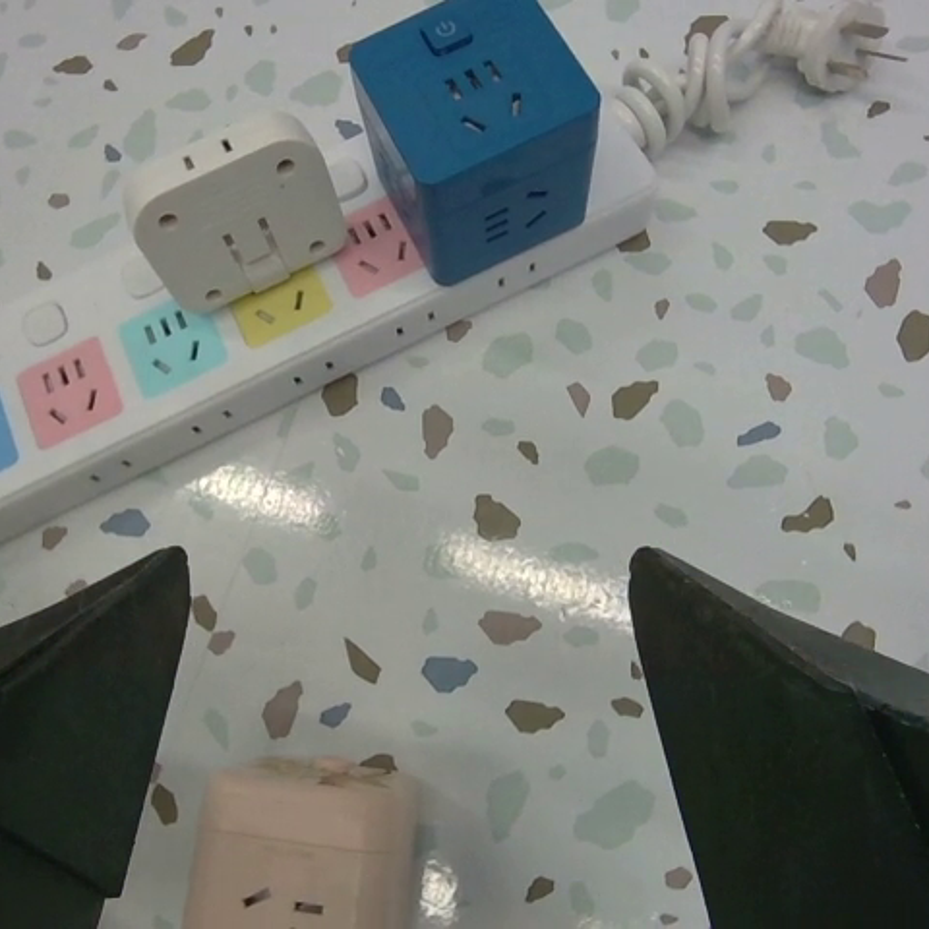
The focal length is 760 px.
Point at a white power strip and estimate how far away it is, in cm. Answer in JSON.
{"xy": [35, 407], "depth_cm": 27.6}
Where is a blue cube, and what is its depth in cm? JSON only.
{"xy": [479, 101], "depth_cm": 21.9}
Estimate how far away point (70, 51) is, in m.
0.358
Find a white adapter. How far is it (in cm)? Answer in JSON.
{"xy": [233, 211], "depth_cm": 23.9}
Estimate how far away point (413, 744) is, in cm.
25.9
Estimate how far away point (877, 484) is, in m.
0.264
